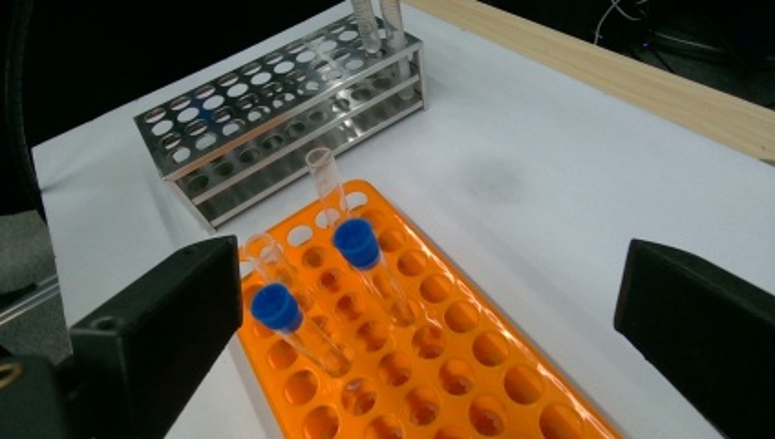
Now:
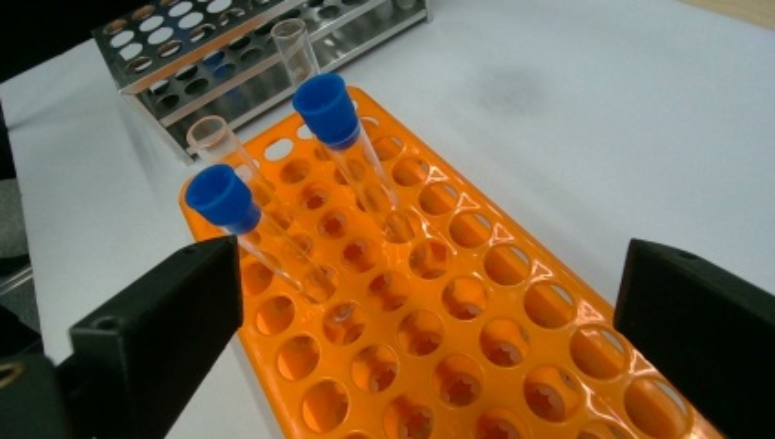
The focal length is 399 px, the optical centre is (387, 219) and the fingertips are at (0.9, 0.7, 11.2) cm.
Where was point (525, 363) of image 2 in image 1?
[504, 433]
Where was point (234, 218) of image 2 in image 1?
[285, 324]
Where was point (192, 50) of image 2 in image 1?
[226, 143]
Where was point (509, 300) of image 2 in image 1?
[492, 380]
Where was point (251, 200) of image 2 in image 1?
[297, 309]
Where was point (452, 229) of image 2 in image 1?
[447, 314]
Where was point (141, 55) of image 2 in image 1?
[180, 145]
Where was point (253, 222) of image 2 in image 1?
[295, 326]
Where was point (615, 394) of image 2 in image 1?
out of view
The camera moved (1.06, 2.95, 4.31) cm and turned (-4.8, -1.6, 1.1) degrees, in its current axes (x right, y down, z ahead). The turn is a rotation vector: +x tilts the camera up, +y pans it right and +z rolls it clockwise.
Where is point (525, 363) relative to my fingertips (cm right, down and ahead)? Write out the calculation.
In image 1: (504, 433)
Lens distortion: small, but the point shifts too little to triangulate reliably
Depth ≈ 14.2 cm
Right of the camera = (x - centre x) × depth / focal length = (525 - 387) × 14.2 / 399 = 4.9 cm
Down from the camera = (y - centre y) × depth / focal length = (363 - 219) × 14.2 / 399 = 5.1 cm
From the fingertips = (right, down, depth) - fingertips = (4.9, 5.1, 14.2) - (0.9, 0.7, 11.2) = (4.0, 4.4, 3.0) cm
Is that point where the fingertips would close? no
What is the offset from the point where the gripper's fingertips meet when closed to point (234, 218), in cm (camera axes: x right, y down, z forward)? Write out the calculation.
In image 1: (285, 324)
Lens distortion: small
Corrected for the turn = (285, 324) rotated by (4.8, 1.6, -1.1) degrees = (300, 290)
Shift in y = 290 - 218 = 72 px
Pixels from centre = 290 - 219 = 71 px
Depth = (focal length × move down - pixels from centre × move ahead) / shift = (399 × 2.95 - 71 × 4.31) / 72 = (1177.05 - 306.01) / 72 = 871.04 / 72 = 12.1 cm
Right of the camera = (x - centre x) × depth / focal length = (234 - 387) × 12.1 / 399 = -4.6 cm
Down from the camera = (y - centre y) × depth / focal length = (218 - 219) × 12.1 / 399 = 0.0 cm
From the fingertips = (right, down, depth) - fingertips = (-4.6, 0.0, 12.1) - (0.9, 0.7, 11.2) = (-5.5, -0.7, 0.9) cm
Is that point where the fingertips would close? no
